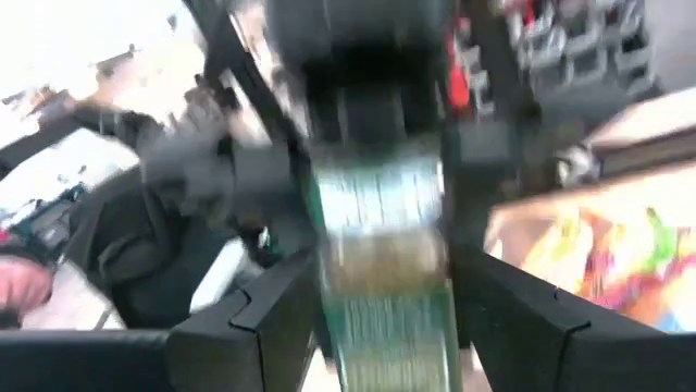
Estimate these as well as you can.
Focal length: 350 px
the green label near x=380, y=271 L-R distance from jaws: left by 0.2 centimeters
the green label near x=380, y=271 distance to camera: 9.8 centimeters
